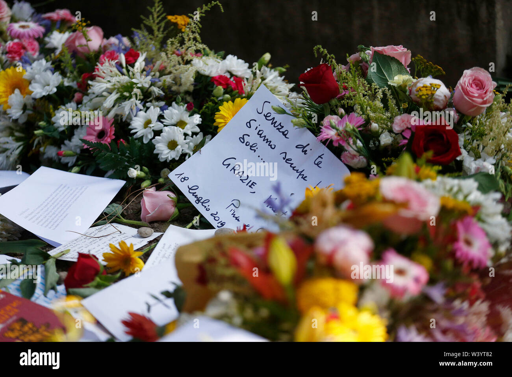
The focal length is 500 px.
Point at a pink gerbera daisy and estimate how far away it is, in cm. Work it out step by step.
Location: (471, 243)
Edge pixels: (464, 218), (479, 267)
Size in the image = √((479 - 464)² + (267 - 218)²) = 51 px
Physical size ≈ 4.7 cm
Distance from the camera = focal length · physical size / size in the image = 500 · 4.7 / 51 = 46.1 cm
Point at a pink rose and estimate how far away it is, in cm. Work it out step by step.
Location: (343, 249)
Edge pixels: (314, 245), (371, 252)
Size in the image = √((371 - 314)² + (252 - 245)²) = 57 px
Physical size ≈ 4.6 cm
Distance from the camera = focal length · physical size / size in the image = 500 · 4.6 / 57 = 40.4 cm
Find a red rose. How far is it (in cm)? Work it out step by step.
Location: (436, 143)
Edge pixels: (414, 135), (460, 152)
Size in the image = √((460 - 414)² + (152 - 135)²) = 49 px
Physical size ≈ 7.0 cm
Distance from the camera = focal length · physical size / size in the image = 500 · 7.0 / 49 = 71.4 cm
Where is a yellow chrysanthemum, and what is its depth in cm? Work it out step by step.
Location: (341, 325)
Edge pixels: (299, 325), (385, 326)
Size in the image = √((385 - 299)² + (326 - 325)²) = 86 px
Physical size ≈ 6.9 cm
Distance from the camera = focal length · physical size / size in the image = 500 · 6.9 / 86 = 40.1 cm
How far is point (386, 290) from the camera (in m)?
0.411
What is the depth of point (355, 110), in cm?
86.3
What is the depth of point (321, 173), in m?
0.887
